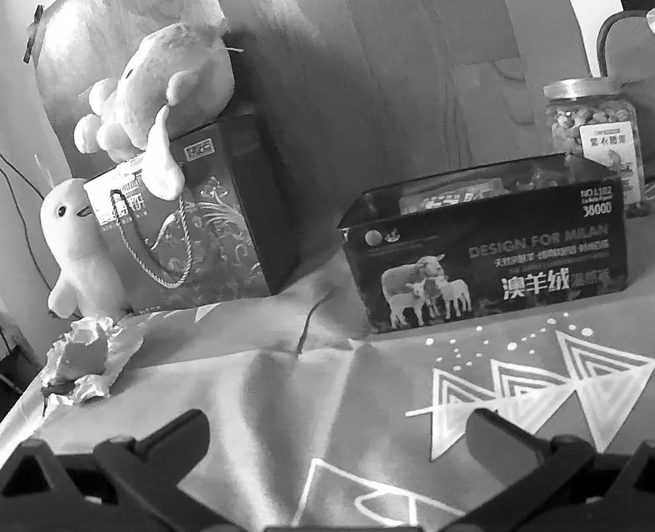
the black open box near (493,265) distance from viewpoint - 10.2 in.
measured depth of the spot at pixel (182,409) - 11.1 in.
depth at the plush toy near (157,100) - 14.1 in.
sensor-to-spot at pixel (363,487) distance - 6.9 in.
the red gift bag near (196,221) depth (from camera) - 16.8 in.
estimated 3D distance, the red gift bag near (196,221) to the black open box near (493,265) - 12.1 in.
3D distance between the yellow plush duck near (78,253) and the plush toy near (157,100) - 9.5 in.
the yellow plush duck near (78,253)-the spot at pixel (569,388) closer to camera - The spot at pixel (569,388).
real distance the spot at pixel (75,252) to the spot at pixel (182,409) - 12.4 in.
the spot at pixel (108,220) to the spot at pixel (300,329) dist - 11.7 in.
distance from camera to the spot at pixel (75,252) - 18.3 in.
